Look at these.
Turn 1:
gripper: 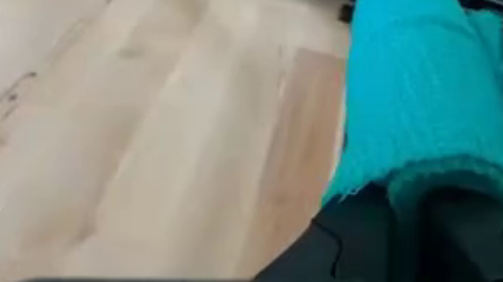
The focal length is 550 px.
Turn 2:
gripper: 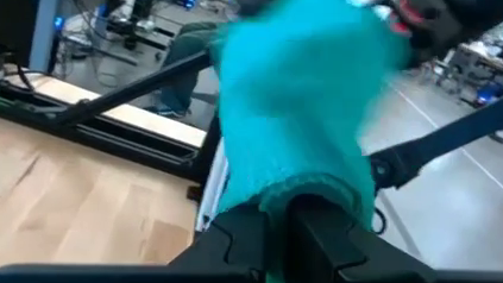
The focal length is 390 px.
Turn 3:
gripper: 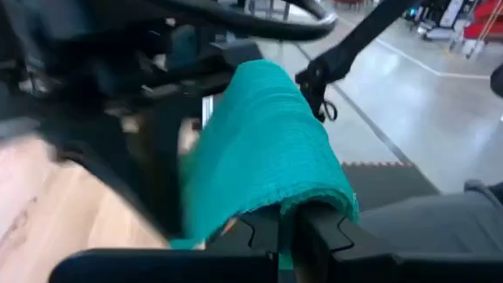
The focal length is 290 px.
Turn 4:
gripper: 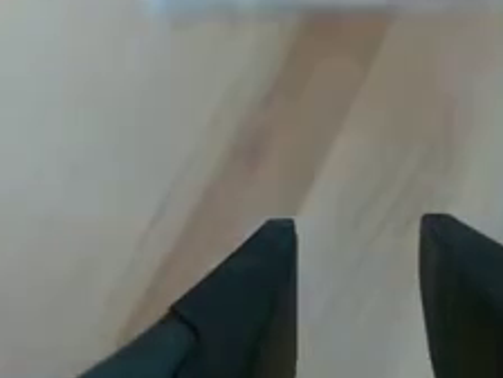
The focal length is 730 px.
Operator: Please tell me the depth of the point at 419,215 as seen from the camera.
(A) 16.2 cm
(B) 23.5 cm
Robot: (B) 23.5 cm
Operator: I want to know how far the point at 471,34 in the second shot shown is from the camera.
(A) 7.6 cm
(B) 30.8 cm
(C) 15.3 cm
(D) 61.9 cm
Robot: (C) 15.3 cm
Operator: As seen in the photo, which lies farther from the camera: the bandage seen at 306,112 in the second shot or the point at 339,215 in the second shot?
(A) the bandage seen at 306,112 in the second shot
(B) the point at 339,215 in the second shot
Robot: (A) the bandage seen at 306,112 in the second shot
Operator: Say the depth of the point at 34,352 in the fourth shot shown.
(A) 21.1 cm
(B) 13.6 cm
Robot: (A) 21.1 cm
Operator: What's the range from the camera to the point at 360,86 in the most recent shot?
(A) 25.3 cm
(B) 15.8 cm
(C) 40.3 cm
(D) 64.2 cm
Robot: (A) 25.3 cm
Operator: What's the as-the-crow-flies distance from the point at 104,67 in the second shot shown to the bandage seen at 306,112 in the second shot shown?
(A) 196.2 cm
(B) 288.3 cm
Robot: (B) 288.3 cm
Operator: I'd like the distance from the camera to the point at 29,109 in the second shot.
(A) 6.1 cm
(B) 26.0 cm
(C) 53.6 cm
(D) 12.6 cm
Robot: (C) 53.6 cm
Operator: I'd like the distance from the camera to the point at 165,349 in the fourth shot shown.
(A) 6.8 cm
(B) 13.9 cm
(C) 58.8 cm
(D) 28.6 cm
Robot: (A) 6.8 cm
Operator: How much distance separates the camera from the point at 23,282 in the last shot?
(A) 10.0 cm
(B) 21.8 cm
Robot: (B) 21.8 cm
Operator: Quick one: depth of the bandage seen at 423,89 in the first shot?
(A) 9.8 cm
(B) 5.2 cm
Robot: (A) 9.8 cm
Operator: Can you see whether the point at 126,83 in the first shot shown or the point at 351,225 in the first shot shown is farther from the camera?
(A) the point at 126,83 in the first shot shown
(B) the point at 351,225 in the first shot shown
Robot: (A) the point at 126,83 in the first shot shown
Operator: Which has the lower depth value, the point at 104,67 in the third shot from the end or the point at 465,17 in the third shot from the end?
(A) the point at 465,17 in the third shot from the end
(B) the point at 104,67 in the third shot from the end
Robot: (A) the point at 465,17 in the third shot from the end
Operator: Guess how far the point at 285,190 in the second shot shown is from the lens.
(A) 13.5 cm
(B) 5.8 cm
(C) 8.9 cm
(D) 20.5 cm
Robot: (C) 8.9 cm
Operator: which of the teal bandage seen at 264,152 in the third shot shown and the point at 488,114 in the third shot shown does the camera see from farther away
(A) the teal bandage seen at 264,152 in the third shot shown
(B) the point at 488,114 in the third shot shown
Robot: (B) the point at 488,114 in the third shot shown
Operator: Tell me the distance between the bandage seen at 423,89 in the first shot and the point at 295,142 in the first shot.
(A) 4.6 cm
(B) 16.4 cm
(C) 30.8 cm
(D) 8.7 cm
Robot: (C) 30.8 cm
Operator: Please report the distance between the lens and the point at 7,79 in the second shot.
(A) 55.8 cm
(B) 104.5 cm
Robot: (A) 55.8 cm
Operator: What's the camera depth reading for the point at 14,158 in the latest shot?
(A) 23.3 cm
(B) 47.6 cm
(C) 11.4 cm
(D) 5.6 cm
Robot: (A) 23.3 cm
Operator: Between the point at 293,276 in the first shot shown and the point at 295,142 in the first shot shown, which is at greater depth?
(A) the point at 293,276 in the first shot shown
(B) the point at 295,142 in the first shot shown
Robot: (B) the point at 295,142 in the first shot shown
